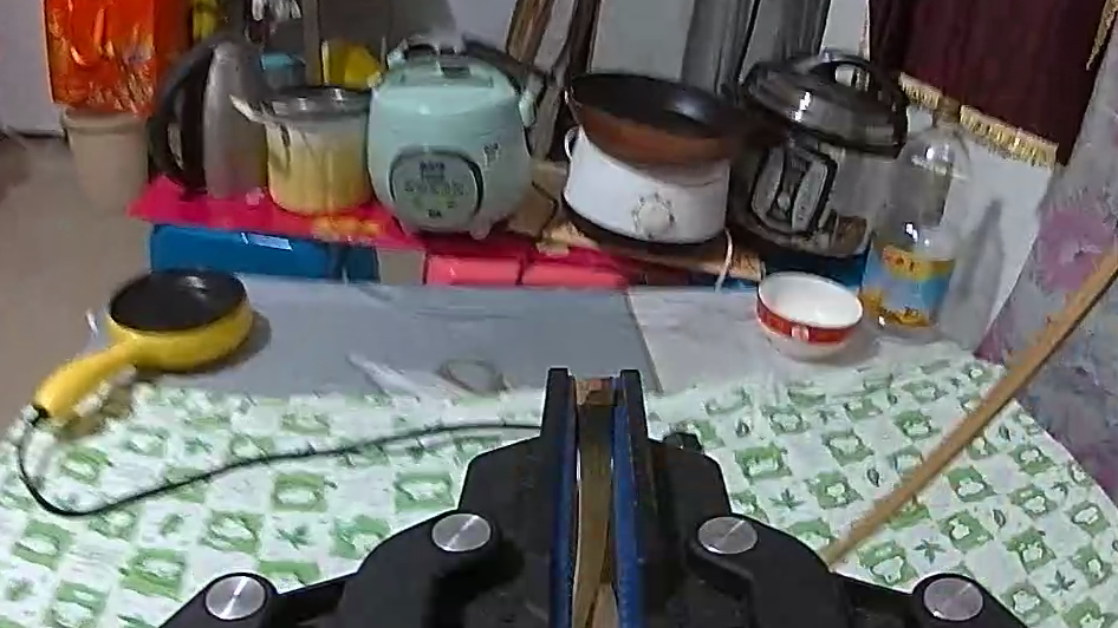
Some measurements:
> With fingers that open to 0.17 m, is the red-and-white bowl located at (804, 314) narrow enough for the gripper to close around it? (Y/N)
Y
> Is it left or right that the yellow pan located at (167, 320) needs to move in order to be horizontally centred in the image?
right
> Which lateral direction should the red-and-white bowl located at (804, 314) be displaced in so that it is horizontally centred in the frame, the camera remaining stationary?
left
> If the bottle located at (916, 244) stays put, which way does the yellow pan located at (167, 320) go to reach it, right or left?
right
